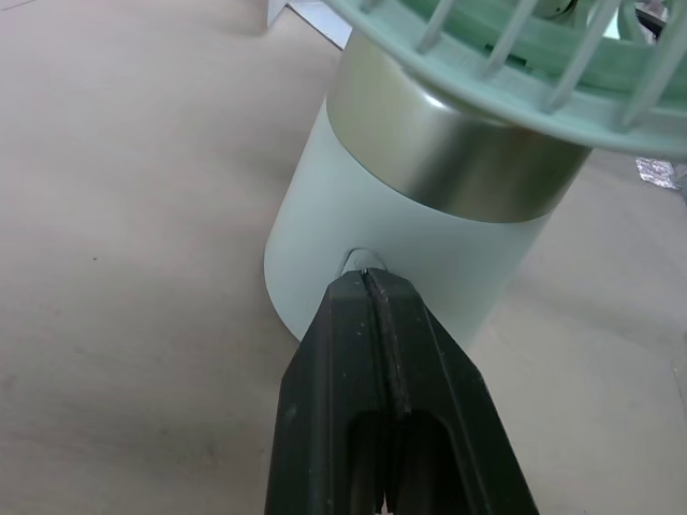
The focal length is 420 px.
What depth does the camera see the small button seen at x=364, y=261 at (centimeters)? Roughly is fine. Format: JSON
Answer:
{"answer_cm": 11}
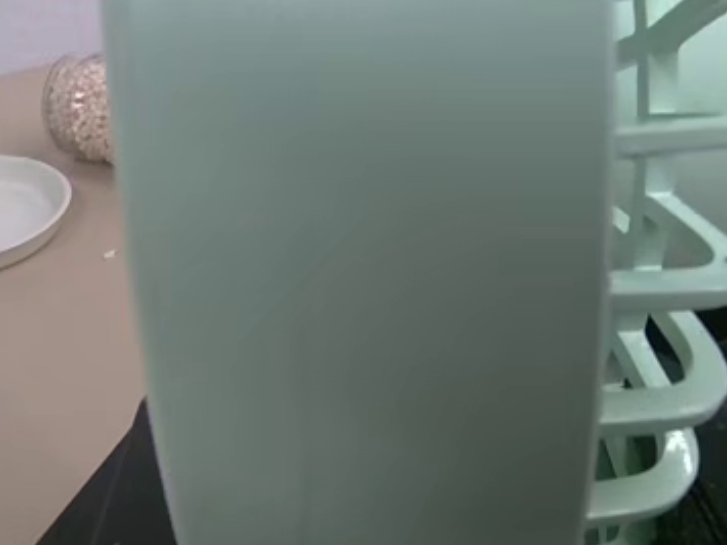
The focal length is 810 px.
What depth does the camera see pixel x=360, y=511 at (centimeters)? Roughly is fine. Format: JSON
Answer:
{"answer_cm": 6}
